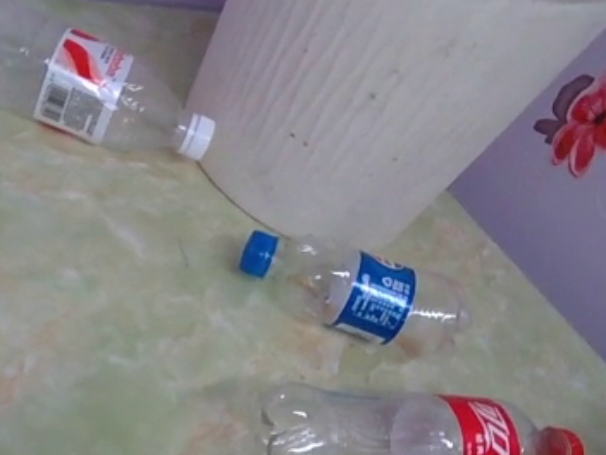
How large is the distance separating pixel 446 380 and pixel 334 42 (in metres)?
0.254

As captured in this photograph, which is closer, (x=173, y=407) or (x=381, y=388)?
(x=173, y=407)

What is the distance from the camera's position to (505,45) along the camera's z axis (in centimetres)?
41.4

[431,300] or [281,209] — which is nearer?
[431,300]

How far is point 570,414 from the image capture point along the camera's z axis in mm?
557

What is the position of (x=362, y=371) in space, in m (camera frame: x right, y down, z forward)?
(0.040, 0.099, 0.465)

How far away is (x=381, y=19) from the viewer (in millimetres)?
416

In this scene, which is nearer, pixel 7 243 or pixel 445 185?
pixel 7 243

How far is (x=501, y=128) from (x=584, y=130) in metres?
0.268

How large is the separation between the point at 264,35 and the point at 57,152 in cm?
16.3

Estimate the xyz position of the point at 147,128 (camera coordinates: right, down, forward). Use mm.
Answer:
(-111, -70, 477)

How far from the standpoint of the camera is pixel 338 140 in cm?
46.9

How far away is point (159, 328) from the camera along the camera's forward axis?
398 mm

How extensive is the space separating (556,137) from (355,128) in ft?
1.127

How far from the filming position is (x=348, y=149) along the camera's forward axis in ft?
1.545

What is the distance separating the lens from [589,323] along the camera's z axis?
2.362 ft

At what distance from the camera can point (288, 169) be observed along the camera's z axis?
1.617 feet

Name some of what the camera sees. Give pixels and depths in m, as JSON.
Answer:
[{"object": "red-capped bottle", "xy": [415, 448], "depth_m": 0.360}, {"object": "white-capped bottle", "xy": [62, 66], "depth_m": 0.439}, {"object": "bin wall", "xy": [415, 52], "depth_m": 0.420}, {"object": "blue-capped bottle", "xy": [358, 293], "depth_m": 0.443}]
